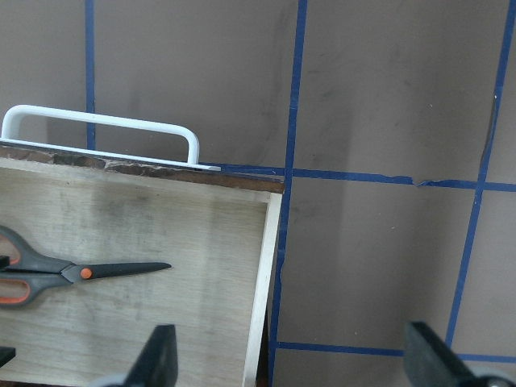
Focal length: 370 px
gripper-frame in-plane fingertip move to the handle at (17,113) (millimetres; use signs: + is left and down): 211, -111
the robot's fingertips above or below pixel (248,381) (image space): above
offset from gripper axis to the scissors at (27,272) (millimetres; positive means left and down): 228, 32
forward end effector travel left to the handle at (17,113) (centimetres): 15
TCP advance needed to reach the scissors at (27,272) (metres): 0.18
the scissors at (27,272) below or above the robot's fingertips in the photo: above
